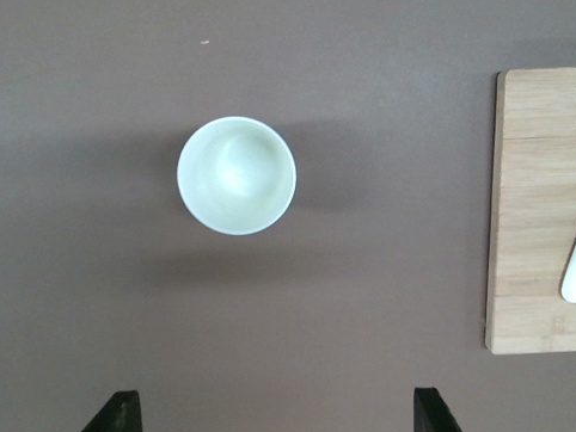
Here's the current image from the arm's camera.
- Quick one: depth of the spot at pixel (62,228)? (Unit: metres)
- about 0.393 m
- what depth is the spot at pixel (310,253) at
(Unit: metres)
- about 0.392 m
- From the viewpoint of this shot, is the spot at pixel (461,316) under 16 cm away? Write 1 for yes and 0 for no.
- 0
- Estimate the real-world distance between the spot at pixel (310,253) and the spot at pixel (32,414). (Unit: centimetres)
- about 29.9 cm
